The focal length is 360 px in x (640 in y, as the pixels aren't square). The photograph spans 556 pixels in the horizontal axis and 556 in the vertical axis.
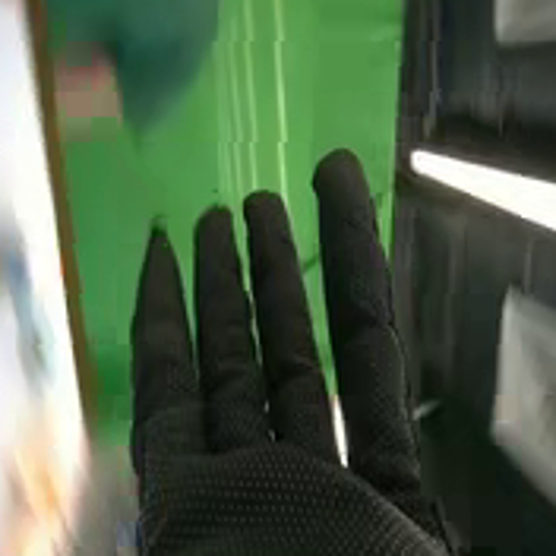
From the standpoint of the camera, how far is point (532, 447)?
5.128 feet

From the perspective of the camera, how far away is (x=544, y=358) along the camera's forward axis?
1443mm

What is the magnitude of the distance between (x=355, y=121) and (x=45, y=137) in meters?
0.99

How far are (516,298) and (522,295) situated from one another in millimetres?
30

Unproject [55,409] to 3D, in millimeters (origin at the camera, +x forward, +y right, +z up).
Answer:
(299, -191, -63)

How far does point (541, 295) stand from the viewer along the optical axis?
4.705 feet

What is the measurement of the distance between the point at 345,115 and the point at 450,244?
0.94 meters

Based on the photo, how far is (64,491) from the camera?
0.30m

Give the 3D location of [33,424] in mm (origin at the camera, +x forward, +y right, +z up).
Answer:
(265, -186, -63)

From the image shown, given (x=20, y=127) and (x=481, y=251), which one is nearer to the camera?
(x=20, y=127)

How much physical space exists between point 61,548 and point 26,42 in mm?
254

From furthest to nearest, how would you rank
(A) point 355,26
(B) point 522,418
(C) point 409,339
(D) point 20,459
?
(C) point 409,339, (B) point 522,418, (A) point 355,26, (D) point 20,459

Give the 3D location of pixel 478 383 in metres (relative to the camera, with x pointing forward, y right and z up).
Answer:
(1.777, 0.999, -0.297)

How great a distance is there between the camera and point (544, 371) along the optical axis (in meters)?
1.45

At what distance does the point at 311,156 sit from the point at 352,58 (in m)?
0.22

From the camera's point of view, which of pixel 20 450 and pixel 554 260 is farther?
pixel 554 260

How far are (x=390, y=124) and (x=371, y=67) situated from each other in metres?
0.13

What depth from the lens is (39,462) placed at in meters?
0.27

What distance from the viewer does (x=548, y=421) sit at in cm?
147.5

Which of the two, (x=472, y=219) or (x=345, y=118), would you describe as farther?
(x=472, y=219)

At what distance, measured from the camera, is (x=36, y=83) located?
332 millimetres

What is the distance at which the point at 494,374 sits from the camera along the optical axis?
5.528 feet

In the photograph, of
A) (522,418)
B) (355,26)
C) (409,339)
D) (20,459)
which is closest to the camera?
(20,459)
